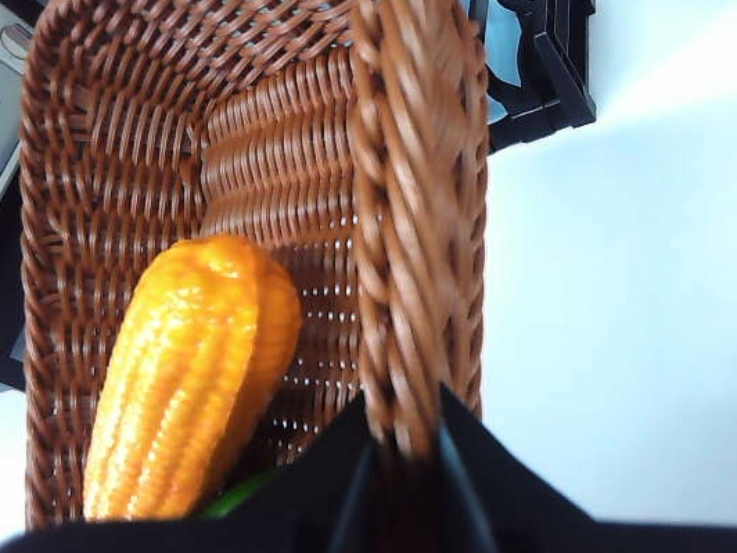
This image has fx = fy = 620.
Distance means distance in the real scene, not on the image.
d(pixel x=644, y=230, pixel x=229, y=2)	25.4cm
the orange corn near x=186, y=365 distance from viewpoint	17.7cm
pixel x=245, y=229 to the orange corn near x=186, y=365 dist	7.4cm
